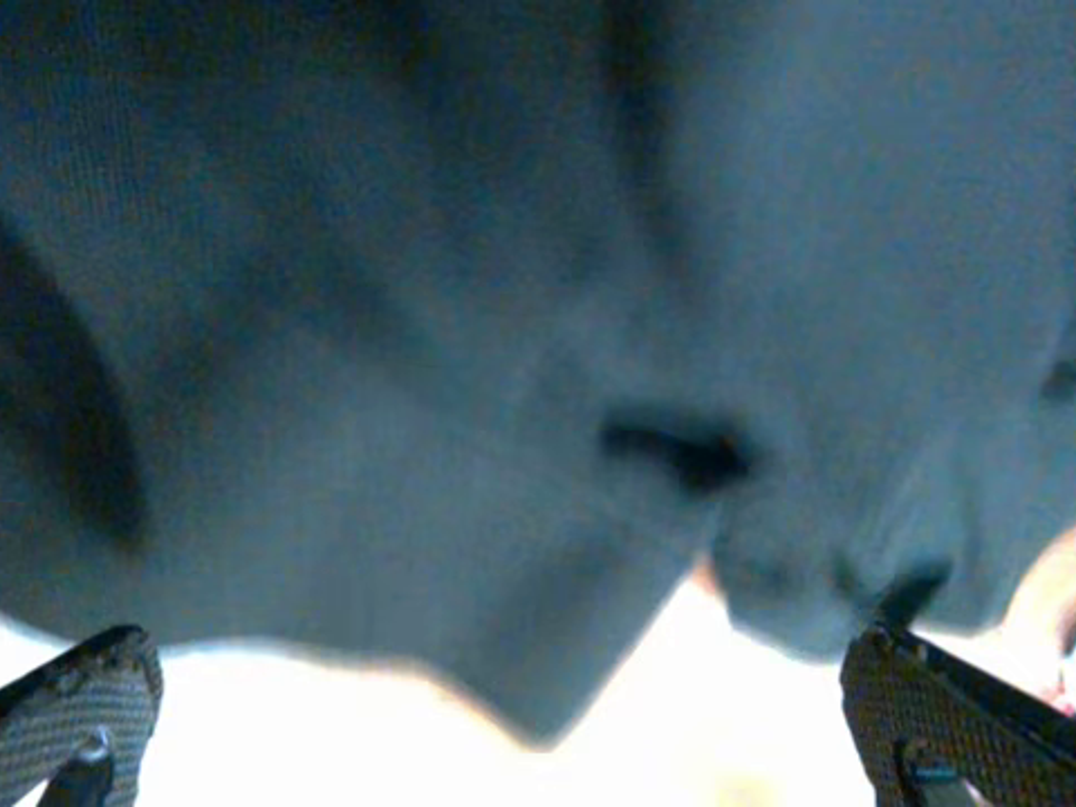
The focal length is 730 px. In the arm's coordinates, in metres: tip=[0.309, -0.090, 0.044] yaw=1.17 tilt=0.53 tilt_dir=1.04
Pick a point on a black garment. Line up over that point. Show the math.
Black garment: pixel (344, 323)
Going straight down, the gripper lands at: (351, 451)
Offset right in the picture ~ 0.001 m
Offset up in the picture ~ 0.026 m
Picture right, in the arm's axes = (cos(yaw), sin(yaw)) = (cos(1.17), sin(1.17)) = (0.390, 0.921)
Picture up, in the arm's axes = (-sin(yaw), cos(yaw)) = (-0.921, 0.390)
Move = offset right * picture right + offset up * picture up = 0.001 * (0.390, 0.921) + 0.026 * (-0.921, 0.390) = (-0.024, 0.011) m
New position = tip + move = (0.309, -0.090) + (-0.024, 0.011) = (0.285, -0.079) m
Distance to move = sqrt((-0.024)**2 + 0.011**2) = 0.026 m
Lined up before moving (within 0.02 m)? 0.026 >= 0.02, so no
